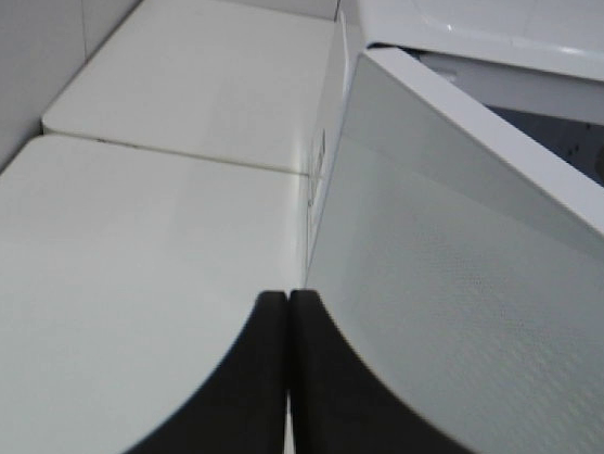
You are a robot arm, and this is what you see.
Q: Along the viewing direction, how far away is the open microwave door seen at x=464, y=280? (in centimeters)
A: approx. 27.2 cm
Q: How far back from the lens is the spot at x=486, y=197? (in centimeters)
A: approx. 24.9 cm
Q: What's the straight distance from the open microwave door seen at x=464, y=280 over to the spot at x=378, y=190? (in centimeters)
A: approx. 7.8 cm
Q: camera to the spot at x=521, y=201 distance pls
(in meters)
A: approx. 0.233 m
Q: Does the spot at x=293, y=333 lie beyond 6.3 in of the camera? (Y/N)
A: N
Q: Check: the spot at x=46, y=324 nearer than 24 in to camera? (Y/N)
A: Y
